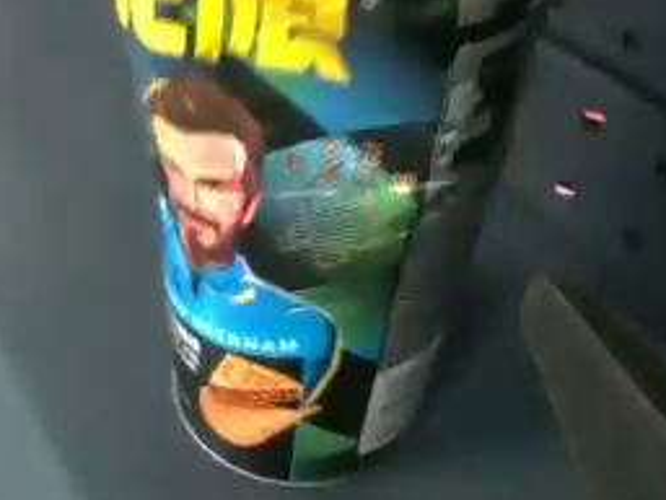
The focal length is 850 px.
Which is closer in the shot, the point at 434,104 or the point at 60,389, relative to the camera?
the point at 434,104

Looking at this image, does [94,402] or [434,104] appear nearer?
[434,104]

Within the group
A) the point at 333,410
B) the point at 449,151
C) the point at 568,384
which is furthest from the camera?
the point at 333,410

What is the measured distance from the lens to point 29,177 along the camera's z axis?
0.31 m

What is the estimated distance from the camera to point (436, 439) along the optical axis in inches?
9.31

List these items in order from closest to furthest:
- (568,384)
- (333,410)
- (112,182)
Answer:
(568,384), (333,410), (112,182)

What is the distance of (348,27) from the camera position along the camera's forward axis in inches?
5.01

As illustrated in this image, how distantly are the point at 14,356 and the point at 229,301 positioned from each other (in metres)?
0.11

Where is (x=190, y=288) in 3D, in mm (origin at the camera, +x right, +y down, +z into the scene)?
(-30, 8, 179)

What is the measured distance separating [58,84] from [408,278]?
0.24 metres

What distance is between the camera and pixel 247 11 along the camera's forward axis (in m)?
0.13

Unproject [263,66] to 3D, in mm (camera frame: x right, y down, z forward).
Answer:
(-11, -28, 132)

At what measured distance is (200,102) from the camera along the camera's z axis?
140 millimetres

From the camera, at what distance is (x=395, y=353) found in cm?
19.0

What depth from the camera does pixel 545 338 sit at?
12.5 cm

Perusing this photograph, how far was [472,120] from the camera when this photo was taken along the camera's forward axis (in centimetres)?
14.6

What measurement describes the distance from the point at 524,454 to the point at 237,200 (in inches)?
4.84

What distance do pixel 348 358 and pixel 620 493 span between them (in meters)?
0.08

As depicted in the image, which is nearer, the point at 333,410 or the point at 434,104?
the point at 434,104

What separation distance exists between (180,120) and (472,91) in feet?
0.15

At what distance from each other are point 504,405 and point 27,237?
16.5cm

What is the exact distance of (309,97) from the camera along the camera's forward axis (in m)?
0.14

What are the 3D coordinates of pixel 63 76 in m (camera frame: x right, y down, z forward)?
(-0.116, -0.076, 0.359)
